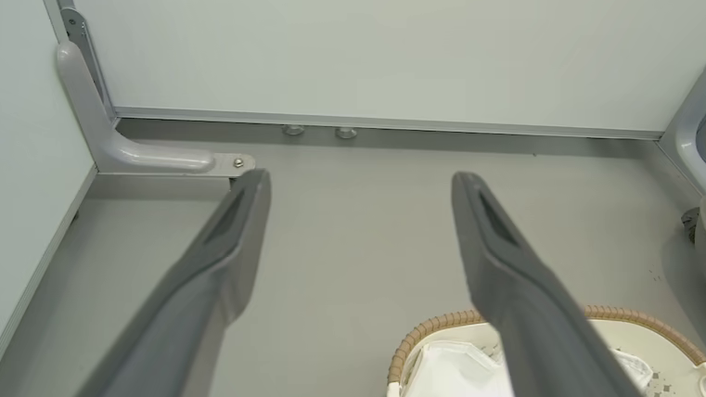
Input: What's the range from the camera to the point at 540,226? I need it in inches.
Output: 28 inches
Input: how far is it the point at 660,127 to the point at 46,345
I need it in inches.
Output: 38 inches
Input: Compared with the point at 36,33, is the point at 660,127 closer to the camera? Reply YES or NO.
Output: NO
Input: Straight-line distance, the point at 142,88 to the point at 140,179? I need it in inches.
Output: 5 inches
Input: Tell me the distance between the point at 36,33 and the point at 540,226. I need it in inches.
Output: 27 inches
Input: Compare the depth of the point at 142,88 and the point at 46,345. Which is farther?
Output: The point at 142,88
